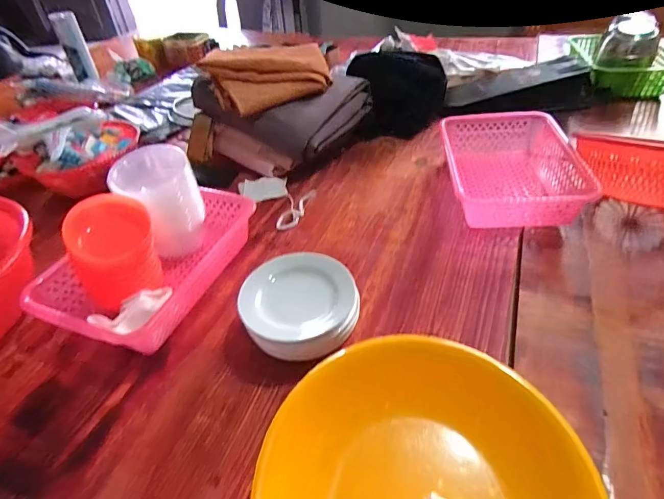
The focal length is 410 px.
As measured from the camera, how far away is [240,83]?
2.748ft

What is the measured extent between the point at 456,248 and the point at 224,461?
1.478ft

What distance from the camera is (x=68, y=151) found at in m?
0.845

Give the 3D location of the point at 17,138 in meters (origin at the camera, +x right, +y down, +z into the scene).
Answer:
(-0.658, -0.232, 0.864)

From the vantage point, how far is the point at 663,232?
696 mm

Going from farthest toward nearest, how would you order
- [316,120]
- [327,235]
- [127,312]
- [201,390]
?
[316,120] > [327,235] > [127,312] > [201,390]

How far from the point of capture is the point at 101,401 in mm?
518

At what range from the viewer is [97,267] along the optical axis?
21.36 inches

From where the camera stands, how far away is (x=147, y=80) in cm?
145.2

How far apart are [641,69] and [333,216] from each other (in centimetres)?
86.2

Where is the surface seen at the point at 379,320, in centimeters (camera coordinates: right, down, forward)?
(6.5, 9.8, 56.9)

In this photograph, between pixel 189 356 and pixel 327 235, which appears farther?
pixel 327 235

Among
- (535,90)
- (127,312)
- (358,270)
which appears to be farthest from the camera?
(535,90)

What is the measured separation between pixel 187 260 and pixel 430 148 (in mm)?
568

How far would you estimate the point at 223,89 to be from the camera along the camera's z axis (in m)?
0.848

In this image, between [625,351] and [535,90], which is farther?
[535,90]

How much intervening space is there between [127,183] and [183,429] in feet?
1.228

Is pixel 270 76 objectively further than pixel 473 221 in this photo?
Yes

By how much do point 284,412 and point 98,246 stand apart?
37.3 cm

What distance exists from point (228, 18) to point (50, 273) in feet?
6.935

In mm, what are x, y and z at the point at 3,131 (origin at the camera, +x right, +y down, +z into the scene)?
(-676, -244, 852)

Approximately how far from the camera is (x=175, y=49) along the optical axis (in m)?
1.511

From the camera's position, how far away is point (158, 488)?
0.438 metres
